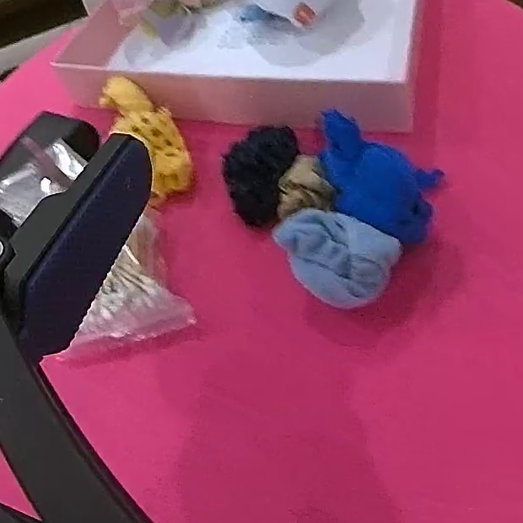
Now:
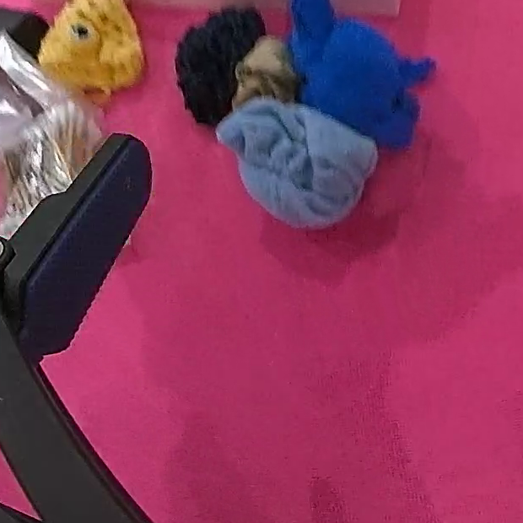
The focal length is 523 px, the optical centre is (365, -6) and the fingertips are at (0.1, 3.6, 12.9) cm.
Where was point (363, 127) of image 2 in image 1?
[390, 229]
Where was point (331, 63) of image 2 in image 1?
[362, 178]
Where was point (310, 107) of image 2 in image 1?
[346, 215]
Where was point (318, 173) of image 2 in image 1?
[356, 266]
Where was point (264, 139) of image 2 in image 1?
[313, 241]
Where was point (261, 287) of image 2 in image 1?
[309, 354]
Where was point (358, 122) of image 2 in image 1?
[386, 225]
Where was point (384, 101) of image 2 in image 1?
[405, 207]
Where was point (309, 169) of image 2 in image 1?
[348, 263]
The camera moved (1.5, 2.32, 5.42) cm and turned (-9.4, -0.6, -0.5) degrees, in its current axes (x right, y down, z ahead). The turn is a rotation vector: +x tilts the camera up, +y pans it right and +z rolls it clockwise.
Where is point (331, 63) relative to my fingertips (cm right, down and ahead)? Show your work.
Match in image 1: (362, 178)
Lens distortion: small
Corrected for the turn = (362, 178) rotated by (9.4, 0.6, 0.5) degrees = (366, 86)
Parallax in x = 366 - 331 = 35 px
Pixels from centre = 366 - 365 = 1 px
Depth = (focal length × move right - pixels from centre × move ahead) / parallax = (523 × 1.5 - 1 × 5.42) / 35 = (784.5 - 5.42) / 35 = 779.08 / 35 = 22.3 cm
Right of the camera = (x - centre x) × depth / focal length = (331 - 365) × 22.3 / 523 = -1.4 cm
Down from the camera = (y - centre y) × depth / focal length = (63 - (-6)) × 22.3 / 523 = 2.9 cm
From the fingertips = (right, down, depth) - fingertips = (-1.4, 2.9, 22.3) - (0.1, 3.6, 12.9) = (-1.5, -0.7, 9.4) cm
Would closing now pinch that exact spot? no
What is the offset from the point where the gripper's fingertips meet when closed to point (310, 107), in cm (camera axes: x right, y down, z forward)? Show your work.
Match in image 1: (346, 215)
Lens distortion: large, but it has little effect on this depth
Corrected for the turn = (346, 215) rotated by (9.4, 0.6, 0.5) degrees = (351, 119)
Parallax in x = 351 - 310 = 41 px
Pixels from centre = 351 - 365 = -14 px
Depth = (focal length × move right - pixels from centre × move ahead) / parallax = (523 × 1.5 - (-14) × 5.42) / 41 = (784.5 - (-75.88)) / 41 = 860.38 / 41 = 21.0 cm
Right of the camera ≈ -2.3 cm
Down from the camera ≈ 4.7 cm
From the fingertips = (right, down, depth) - fingertips = (-2.3, 4.7, 21.0) - (0.1, 3.6, 12.9) = (-2.4, 1.1, 8.1) cm
Would closing now pinch that exact spot? no
